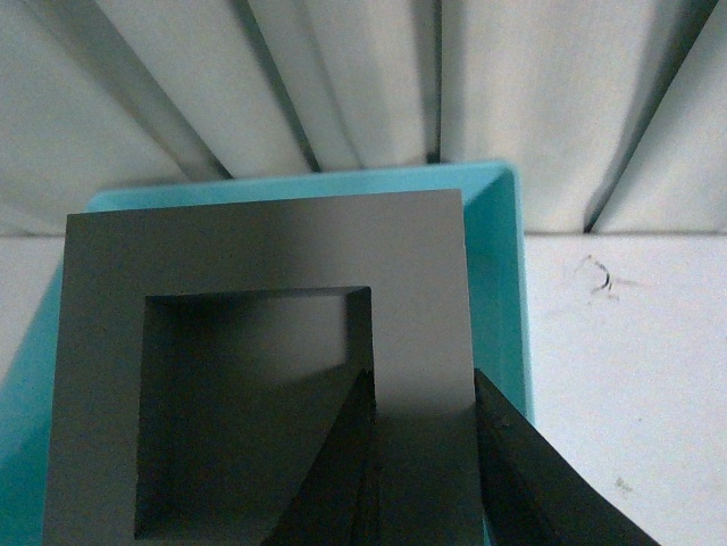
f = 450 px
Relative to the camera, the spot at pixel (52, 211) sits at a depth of 42 cm.
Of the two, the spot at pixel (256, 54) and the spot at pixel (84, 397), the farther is the spot at pixel (256, 54).
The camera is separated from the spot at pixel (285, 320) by 11 cm.
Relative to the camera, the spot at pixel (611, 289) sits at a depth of 34 cm.
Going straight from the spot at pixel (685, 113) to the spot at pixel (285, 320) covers 23 cm.
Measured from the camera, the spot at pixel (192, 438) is 10 cm away.
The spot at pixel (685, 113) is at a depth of 22 cm.
